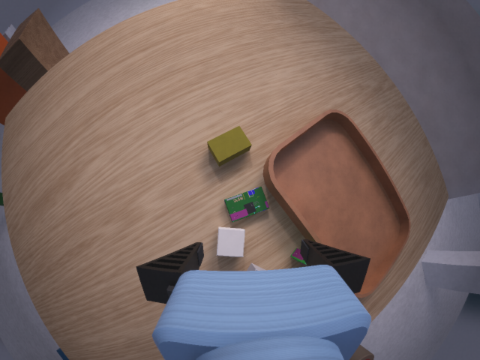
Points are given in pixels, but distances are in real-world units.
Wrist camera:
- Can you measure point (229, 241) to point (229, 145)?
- About 14.9 cm.
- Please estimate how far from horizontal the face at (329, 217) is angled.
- About 0°.
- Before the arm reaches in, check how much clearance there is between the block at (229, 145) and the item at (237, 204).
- About 5.6 cm.
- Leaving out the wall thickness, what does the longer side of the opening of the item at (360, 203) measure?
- About 33.6 cm.
